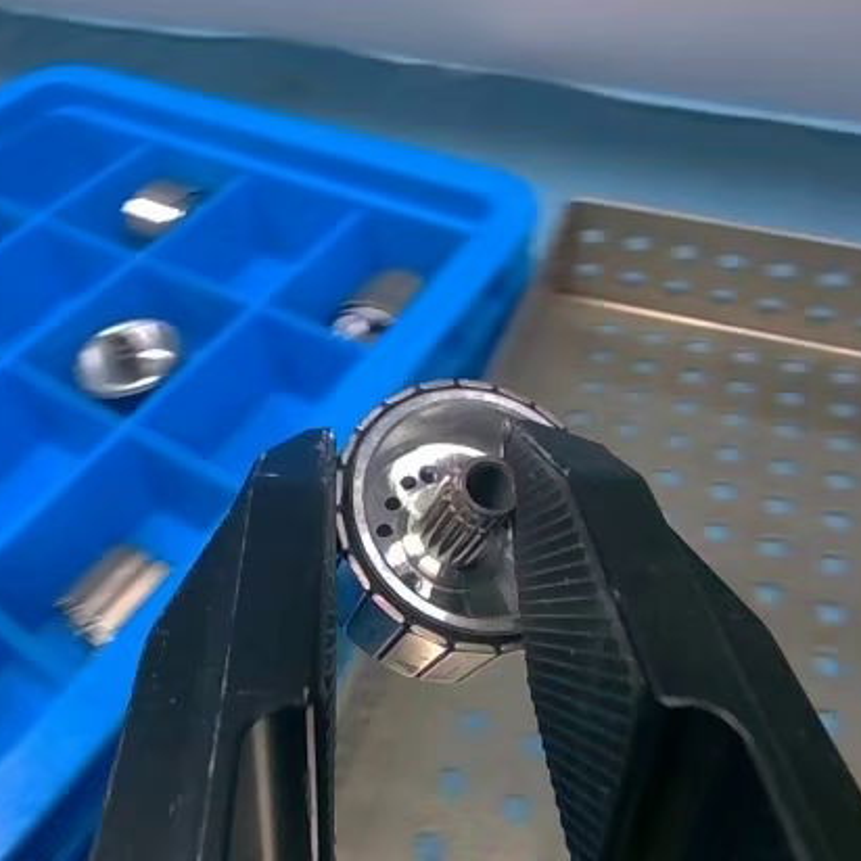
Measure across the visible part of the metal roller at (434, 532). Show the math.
True size ≈ 3.7 cm
Endpoints: (407, 676), (463, 380)
Size in the image = √((463 - 407)² + (676 - 380)²) = 301 px
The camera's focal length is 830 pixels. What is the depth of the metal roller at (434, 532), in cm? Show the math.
Distance = focal length × true size / size in the image = 830 × 3.7 / 301 = 10.2 cm
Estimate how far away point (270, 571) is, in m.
0.07
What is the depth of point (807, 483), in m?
0.25
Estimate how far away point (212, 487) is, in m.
0.22
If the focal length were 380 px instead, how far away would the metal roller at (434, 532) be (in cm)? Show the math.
Distance = focal length × true size / size in the image = 380 × 3.7 / 301 = 4.7 cm
